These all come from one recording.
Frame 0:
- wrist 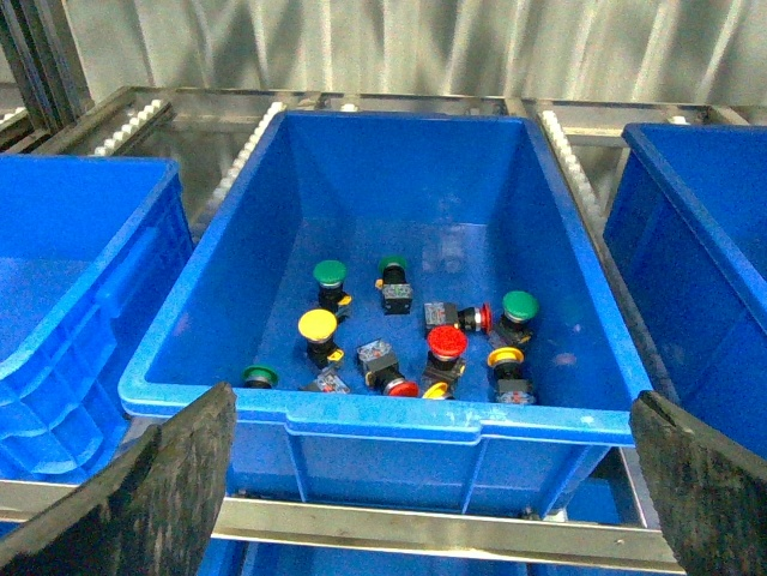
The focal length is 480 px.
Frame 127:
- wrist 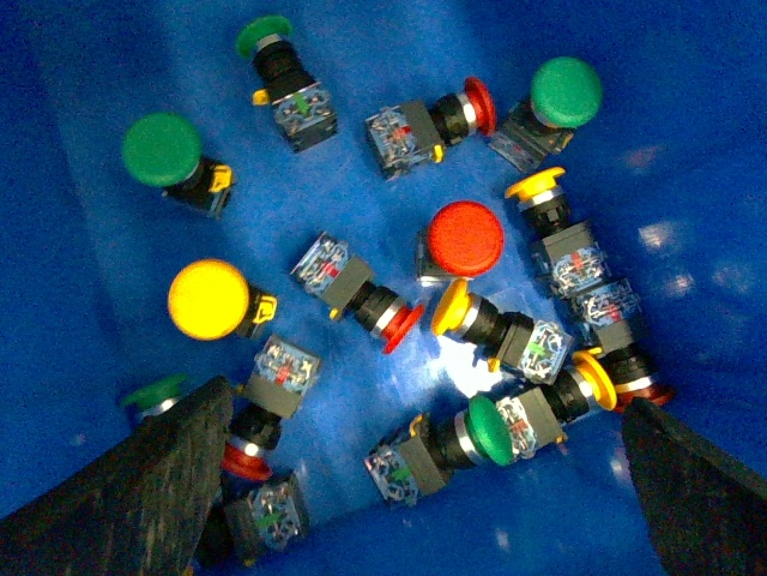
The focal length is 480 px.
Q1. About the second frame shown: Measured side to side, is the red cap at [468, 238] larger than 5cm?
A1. no

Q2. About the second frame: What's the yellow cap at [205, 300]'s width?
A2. 4.0cm

